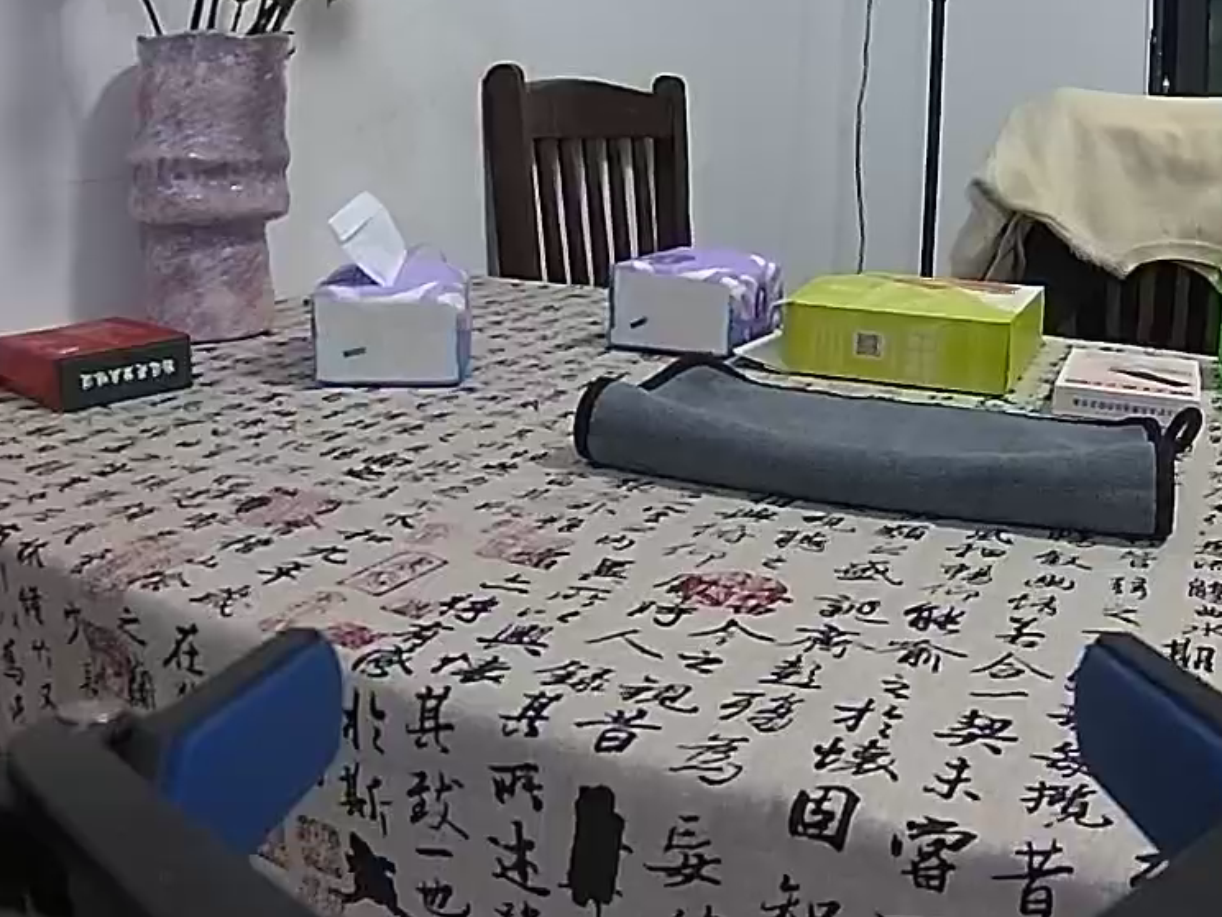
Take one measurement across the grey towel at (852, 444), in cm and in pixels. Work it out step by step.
Physical size ≈ 28.6 cm
Endpoints: (576, 415), (1174, 478)
Size in the image = √((1174 - 576)² + (478 - 415)²) = 601 px
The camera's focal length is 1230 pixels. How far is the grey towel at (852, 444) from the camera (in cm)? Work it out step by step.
Depth = focal length × physical size / size in the image = 1230 × 28.6 / 601 = 58.5 cm
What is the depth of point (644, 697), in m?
0.367
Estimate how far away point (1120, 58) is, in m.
2.158
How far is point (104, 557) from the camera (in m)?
0.446
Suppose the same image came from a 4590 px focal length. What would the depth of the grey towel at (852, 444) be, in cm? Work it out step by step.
Depth = focal length × physical size / size in the image = 4590 × 28.6 / 601 = 218.4 cm
